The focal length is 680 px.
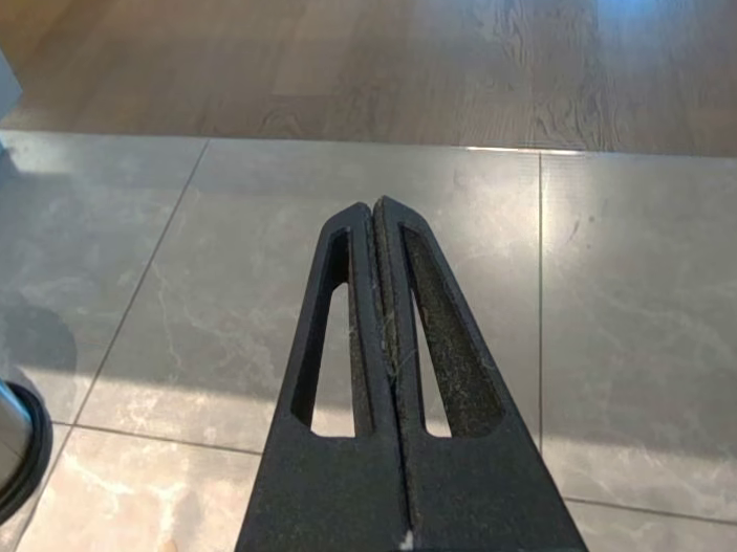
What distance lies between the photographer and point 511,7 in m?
1.36

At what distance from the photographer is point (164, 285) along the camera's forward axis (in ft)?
3.12

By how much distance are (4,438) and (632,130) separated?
3.333 ft

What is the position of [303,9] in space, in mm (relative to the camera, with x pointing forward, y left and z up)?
(1417, 148, 580)

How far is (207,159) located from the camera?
3.675 feet

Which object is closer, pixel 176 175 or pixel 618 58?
pixel 176 175

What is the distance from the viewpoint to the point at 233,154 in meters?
1.12

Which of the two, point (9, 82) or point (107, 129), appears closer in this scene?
point (9, 82)

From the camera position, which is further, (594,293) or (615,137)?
(615,137)

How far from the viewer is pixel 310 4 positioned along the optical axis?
142.8cm

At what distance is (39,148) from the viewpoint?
1.18 meters

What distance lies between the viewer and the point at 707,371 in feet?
2.71

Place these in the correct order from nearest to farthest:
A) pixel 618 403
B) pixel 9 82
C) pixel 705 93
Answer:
pixel 618 403 < pixel 9 82 < pixel 705 93

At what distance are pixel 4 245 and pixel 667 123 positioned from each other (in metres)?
1.10

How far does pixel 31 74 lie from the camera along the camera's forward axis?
4.405ft

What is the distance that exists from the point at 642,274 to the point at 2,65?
1.04 metres

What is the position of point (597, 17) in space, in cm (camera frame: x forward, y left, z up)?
(132.0, -44.4, 51.0)

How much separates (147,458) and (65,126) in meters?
0.73

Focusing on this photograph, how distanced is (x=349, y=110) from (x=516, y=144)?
11.77 inches

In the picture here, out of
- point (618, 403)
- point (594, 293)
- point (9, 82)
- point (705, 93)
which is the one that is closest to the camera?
point (618, 403)

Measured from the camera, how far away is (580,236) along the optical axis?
0.96 m

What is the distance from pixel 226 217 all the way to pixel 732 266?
2.367 ft

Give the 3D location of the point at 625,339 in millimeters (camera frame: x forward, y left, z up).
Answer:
(857, -316, -80)
